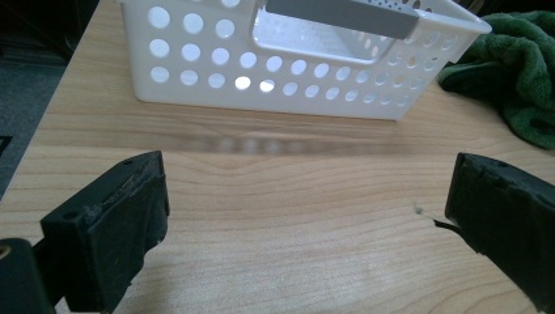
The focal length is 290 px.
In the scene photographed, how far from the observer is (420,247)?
14.8 centimetres

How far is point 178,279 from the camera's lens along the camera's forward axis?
107 mm

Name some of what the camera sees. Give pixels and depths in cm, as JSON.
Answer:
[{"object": "white basket", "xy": [295, 79], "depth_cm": 17.1}, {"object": "cloth", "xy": [517, 72], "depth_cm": 27.8}]

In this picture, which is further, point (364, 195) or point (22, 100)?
point (22, 100)

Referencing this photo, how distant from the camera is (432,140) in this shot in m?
0.22

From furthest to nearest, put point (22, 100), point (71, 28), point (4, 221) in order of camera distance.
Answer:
point (71, 28), point (22, 100), point (4, 221)

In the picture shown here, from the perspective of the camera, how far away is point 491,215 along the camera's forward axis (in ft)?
0.25

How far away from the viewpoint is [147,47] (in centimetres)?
14.0

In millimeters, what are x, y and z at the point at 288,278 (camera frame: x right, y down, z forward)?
(5, 51, 119)

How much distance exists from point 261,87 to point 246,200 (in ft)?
0.23

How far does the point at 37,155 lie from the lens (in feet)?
0.41

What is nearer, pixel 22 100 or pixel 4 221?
pixel 4 221

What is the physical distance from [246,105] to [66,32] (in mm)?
1322

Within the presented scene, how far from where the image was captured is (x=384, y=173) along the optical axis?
180 mm

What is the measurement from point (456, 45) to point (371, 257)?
13.9cm

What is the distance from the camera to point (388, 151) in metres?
0.20

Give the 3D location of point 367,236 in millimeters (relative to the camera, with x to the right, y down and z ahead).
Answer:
(45, 40, 144)

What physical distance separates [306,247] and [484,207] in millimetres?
74
